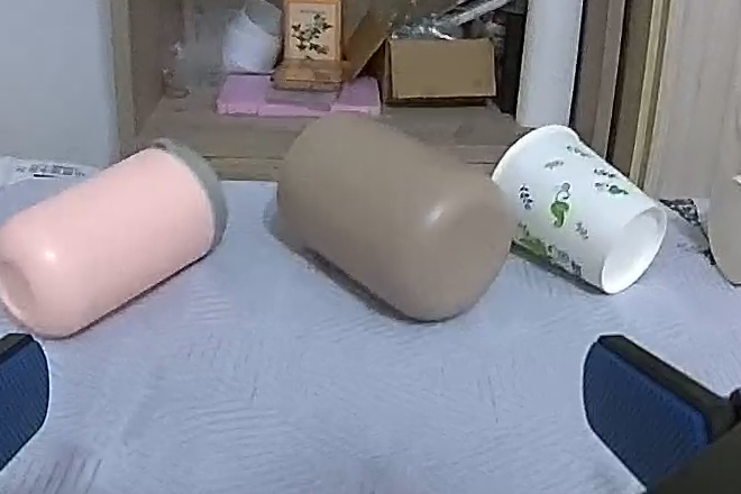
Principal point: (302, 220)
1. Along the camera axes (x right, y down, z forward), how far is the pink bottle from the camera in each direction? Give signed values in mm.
(-93, 46, 351)
